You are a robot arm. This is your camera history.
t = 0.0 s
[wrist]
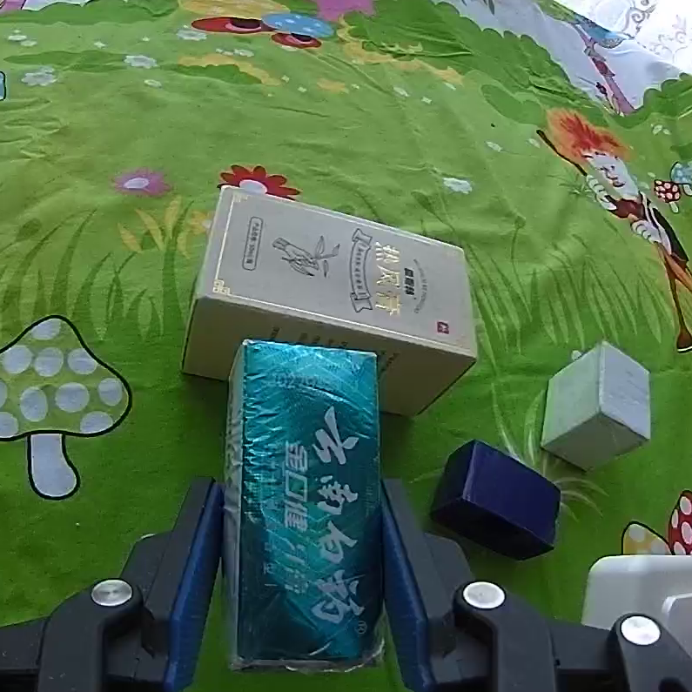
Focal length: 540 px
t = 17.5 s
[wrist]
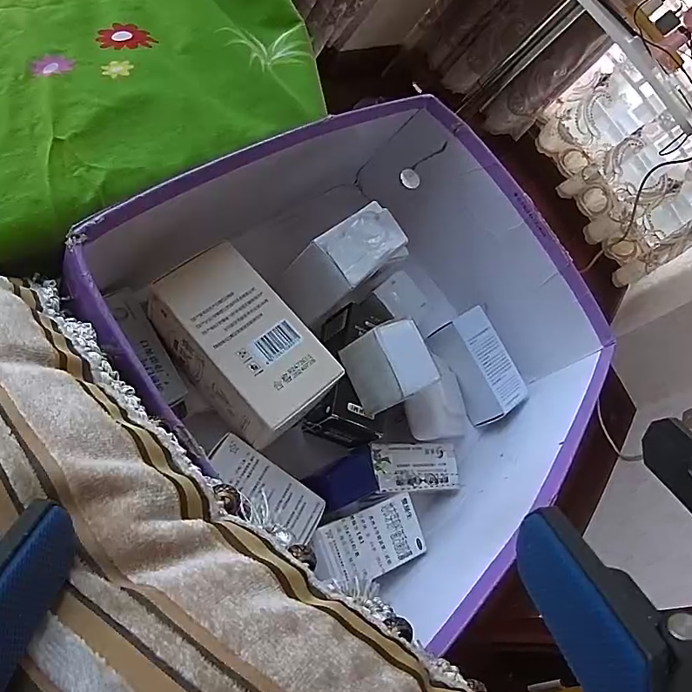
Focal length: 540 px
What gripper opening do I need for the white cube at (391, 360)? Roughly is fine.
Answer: 5 centimeters
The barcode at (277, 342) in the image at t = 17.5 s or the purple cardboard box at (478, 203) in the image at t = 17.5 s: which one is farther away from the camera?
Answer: The purple cardboard box
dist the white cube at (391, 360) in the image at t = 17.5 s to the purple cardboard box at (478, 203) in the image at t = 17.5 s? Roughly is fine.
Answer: 18 centimeters
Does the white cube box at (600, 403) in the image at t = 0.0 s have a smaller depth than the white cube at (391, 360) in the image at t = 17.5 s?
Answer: Yes
